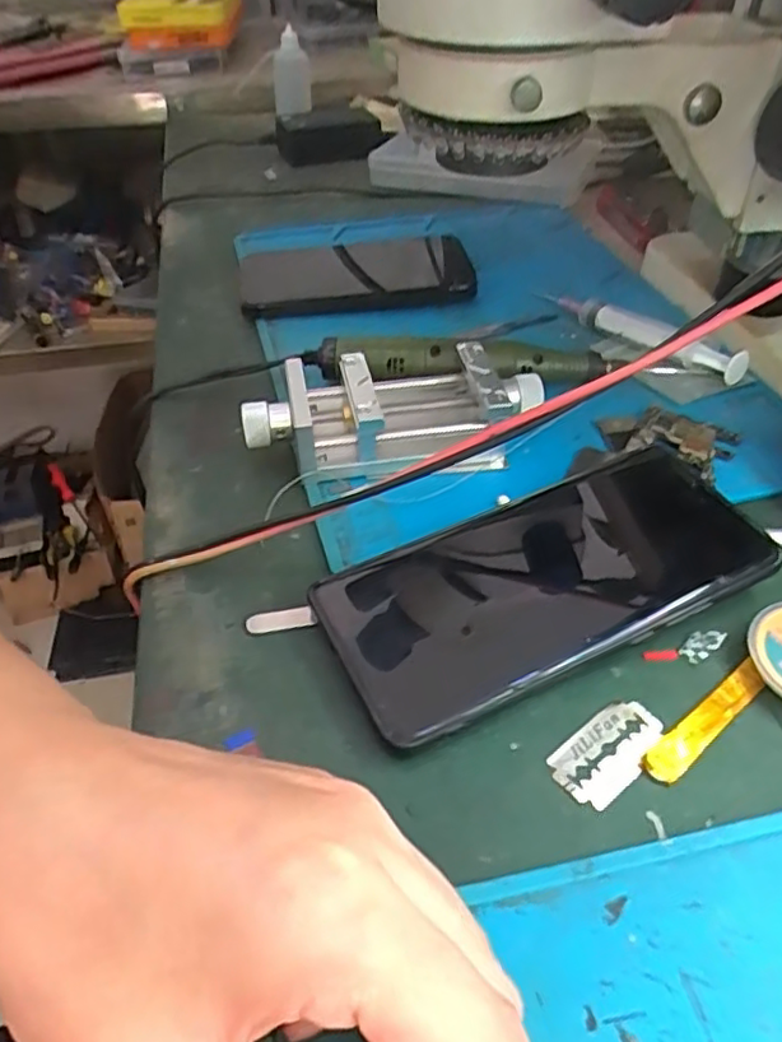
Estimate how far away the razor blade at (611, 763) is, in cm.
24.3
